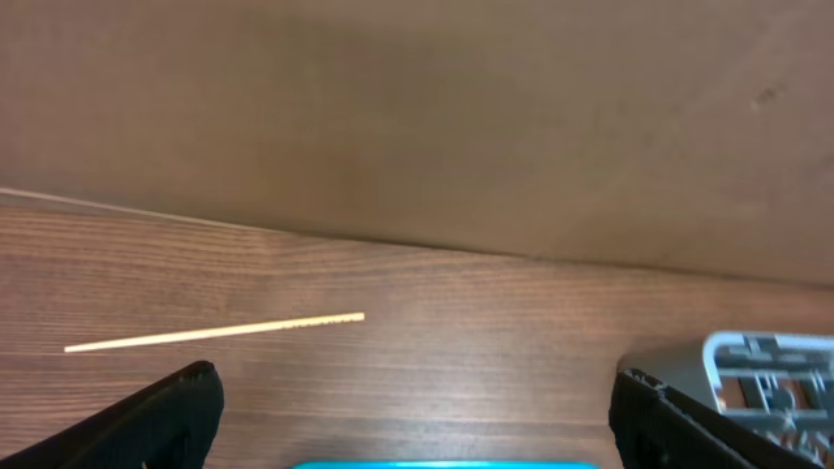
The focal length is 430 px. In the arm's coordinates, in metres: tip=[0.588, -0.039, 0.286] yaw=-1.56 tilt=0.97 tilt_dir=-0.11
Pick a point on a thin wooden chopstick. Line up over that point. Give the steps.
Thin wooden chopstick: at (184, 336)
Where the gripper would land: (353, 444)
Error right in the image: about -0.150 m
Error up in the image: about 0.081 m
Image right, in the arm's axes = (cos(yaw), sin(yaw)) = (cos(-1.56), sin(-1.56)) = (0.011, -1.000)
Image up, in the arm's axes = (-sin(yaw), cos(yaw)) = (1.000, 0.011)
Move = error right * image right + error up * image up = -0.150 * (0.011, -1.000) + 0.081 * (1.000, 0.011) = (0.079, 0.151) m
New position = tip + move = (0.588, -0.039) + (0.079, 0.151) = (0.667, 0.112) m
Length of the move = sqrt(0.079^2 + 0.151^2) = 0.170 m
Lined up to begin with (within 0.02 m)? 0.170 >= 0.02, so no
